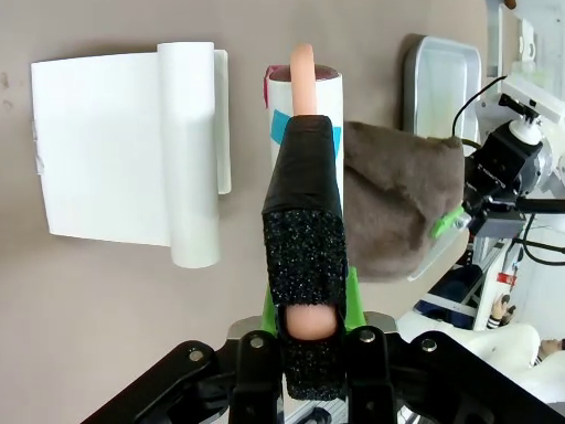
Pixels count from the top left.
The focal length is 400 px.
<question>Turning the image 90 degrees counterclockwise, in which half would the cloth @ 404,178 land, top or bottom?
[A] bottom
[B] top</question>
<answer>[B] top</answer>
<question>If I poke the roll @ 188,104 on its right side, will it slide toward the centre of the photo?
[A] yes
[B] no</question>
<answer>[B] no</answer>
